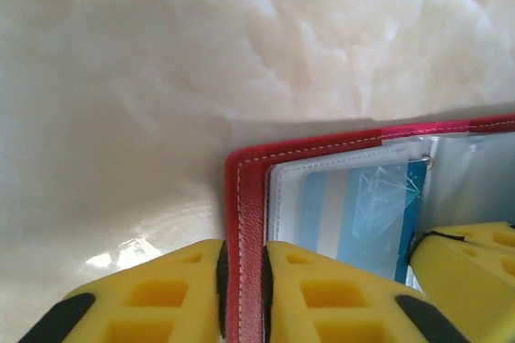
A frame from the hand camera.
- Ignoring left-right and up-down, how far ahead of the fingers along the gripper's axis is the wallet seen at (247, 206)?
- ~2.1 cm.
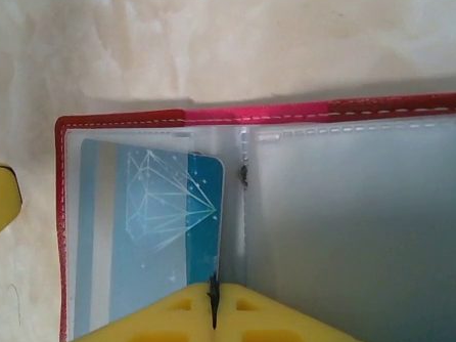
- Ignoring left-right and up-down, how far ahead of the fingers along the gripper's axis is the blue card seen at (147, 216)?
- ~2.4 cm.
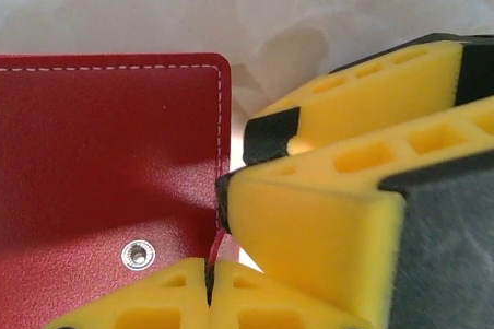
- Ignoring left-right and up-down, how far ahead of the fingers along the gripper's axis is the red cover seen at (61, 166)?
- ~2.2 cm.
